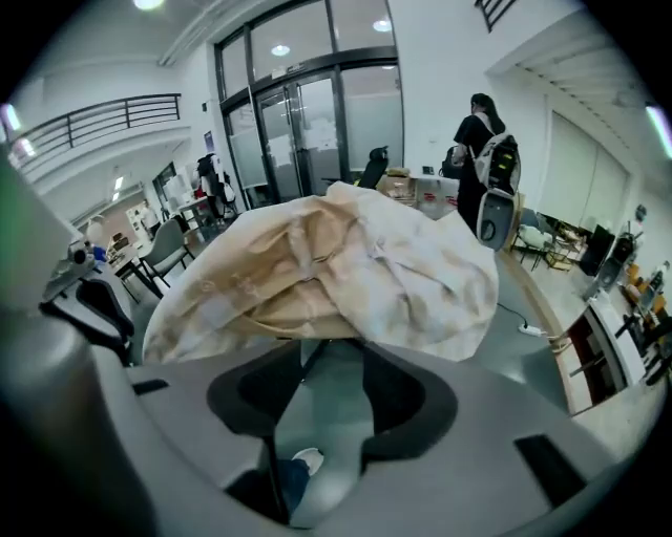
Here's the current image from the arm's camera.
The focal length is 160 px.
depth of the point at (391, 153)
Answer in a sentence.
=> The depth is 2.16 meters.
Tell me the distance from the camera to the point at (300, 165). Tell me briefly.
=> Close to 2.73 meters.
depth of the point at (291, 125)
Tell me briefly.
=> Looks like 2.29 meters.
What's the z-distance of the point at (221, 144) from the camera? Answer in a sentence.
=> The camera is 2.69 meters from the point at (221, 144).
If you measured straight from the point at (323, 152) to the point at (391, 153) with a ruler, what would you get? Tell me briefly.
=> Just about 1.17 meters.
